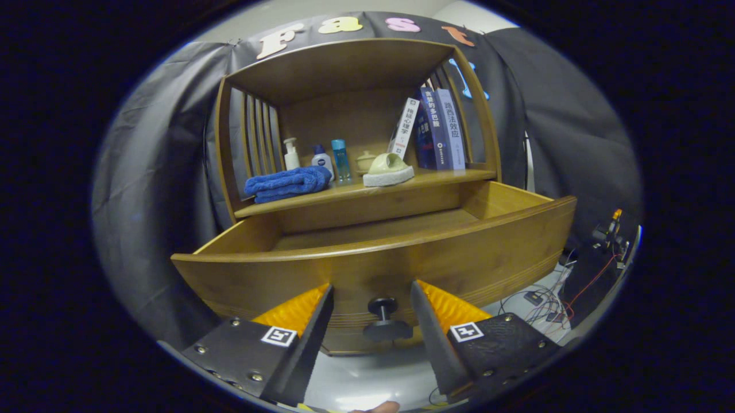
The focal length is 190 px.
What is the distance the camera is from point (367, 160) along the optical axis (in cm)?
51.5

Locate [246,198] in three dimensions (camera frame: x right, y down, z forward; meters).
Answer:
(-0.280, -0.039, 0.351)

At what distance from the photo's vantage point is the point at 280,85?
366mm

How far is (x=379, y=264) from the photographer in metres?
0.141

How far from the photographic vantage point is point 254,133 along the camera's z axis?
15.20 inches

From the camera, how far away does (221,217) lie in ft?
2.035

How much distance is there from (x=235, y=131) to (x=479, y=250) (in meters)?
0.944

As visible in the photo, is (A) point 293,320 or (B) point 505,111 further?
(B) point 505,111

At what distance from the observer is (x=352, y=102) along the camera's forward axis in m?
0.547

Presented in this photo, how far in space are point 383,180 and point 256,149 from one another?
0.369 m

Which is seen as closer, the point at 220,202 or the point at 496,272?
the point at 496,272

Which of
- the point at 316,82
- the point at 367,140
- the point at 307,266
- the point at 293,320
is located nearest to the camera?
the point at 293,320

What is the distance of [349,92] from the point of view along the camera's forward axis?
53.2cm

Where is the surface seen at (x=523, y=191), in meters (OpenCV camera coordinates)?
(0.241, -0.042, 0.227)

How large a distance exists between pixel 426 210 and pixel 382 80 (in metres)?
0.503

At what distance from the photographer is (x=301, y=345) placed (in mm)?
63

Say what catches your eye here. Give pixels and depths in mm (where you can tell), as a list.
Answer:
- wooden drawer [379,258]: 139 mm
- little round knob [386,321]

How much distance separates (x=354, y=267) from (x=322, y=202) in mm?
196
